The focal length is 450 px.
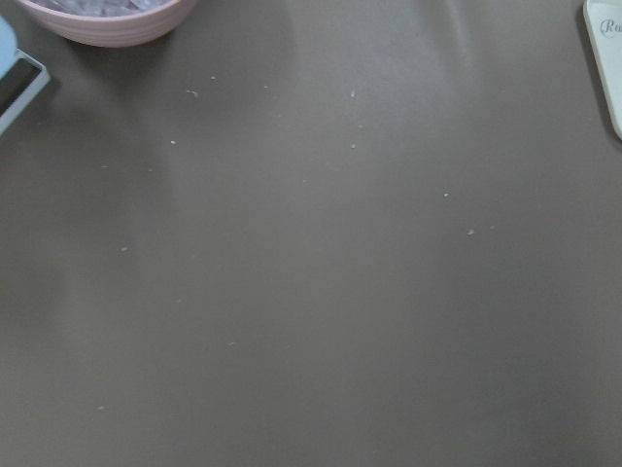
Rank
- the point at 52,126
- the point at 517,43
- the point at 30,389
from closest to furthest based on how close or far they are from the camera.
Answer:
the point at 30,389 → the point at 52,126 → the point at 517,43

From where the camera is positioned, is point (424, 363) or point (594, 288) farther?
point (594, 288)

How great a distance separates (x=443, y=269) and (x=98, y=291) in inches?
12.39

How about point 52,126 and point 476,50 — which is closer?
point 52,126

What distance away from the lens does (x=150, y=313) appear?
38.8 centimetres

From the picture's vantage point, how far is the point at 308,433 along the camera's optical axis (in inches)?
15.53

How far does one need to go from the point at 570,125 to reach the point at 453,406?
1.071 feet

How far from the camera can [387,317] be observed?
0.42 m

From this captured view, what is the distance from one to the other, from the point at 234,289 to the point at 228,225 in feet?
0.19

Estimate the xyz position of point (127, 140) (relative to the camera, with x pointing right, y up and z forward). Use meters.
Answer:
(-0.166, 0.087, 0.409)

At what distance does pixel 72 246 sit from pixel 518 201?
42.8 cm

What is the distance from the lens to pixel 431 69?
478 millimetres

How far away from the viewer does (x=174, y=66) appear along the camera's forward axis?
1.408ft

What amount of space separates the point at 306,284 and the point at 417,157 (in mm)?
172

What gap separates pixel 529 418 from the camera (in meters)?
0.43

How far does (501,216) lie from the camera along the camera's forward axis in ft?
1.51

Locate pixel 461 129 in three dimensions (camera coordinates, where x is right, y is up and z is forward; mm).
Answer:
(156, 111, 472)

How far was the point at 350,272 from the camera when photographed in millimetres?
425

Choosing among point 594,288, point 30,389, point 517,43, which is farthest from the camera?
point 517,43

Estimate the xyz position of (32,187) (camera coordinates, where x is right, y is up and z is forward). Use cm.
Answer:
(-24.0, 4.2, 38.8)

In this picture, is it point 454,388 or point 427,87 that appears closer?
point 454,388

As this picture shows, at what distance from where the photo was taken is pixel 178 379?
38.3cm

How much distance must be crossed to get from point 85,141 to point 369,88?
27.6 centimetres
